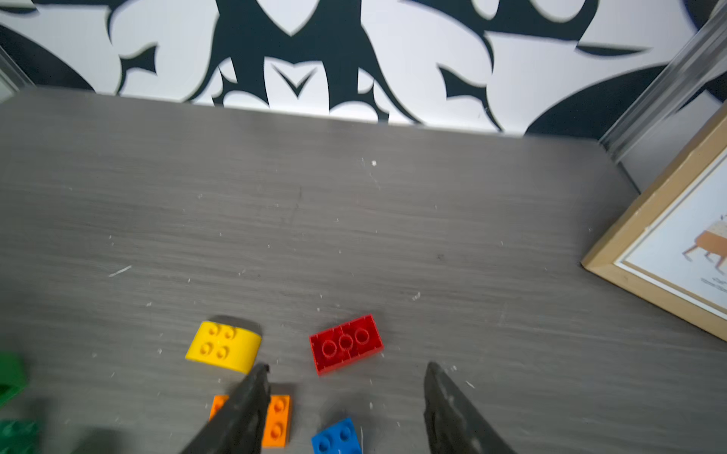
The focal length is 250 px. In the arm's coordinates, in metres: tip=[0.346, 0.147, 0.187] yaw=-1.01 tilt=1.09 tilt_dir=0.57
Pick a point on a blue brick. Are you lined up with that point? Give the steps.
Blue brick: pixel (337, 436)
Spot straight below the gripper: (355, 404)
Offset right in the picture ≈ -0.013 m
Offset up in the picture ≈ -0.020 m
Picture right, in the arm's axes = (cos(yaw), sin(yaw)) = (cos(-1.01), sin(-1.01)) = (0.532, -0.847)
Picture up, in the arm's axes = (-sin(yaw), cos(yaw)) = (0.847, 0.532)
Move = offset right × picture right + offset up × picture up = -0.013 × (0.532, -0.847) + (-0.020) × (0.847, 0.532) = (-0.024, 0.000) m
Target = tip + move = (0.346, 0.147) + (-0.024, 0.000) = (0.322, 0.147) m
Length of the move = √((-0.024)² + 0.000²) = 0.024 m
Lined up (within 0.02 m)? 0.024 ≥ 0.02, so no
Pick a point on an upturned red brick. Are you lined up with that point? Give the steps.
Upturned red brick: pixel (346, 343)
Spot straight below the gripper: (355, 404)
Offset right in the picture ≈ -0.008 m
Offset up in the picture ≈ 0.043 m
Picture right, in the arm's axes = (cos(yaw), sin(yaw)) = (cos(-1.01), sin(-1.01)) = (0.532, -0.847)
Picture up, in the arm's axes = (-sin(yaw), cos(yaw)) = (0.847, 0.532)
Move = offset right × picture right + offset up × picture up = -0.008 × (0.532, -0.847) + 0.043 × (0.847, 0.532) = (0.032, 0.030) m
Target = tip + move = (0.346, 0.147) + (0.032, 0.030) = (0.378, 0.177) m
Length of the move = √(0.032² + 0.030²) = 0.044 m
Lined up (within 0.02 m)? 0.044 ≥ 0.02, so no
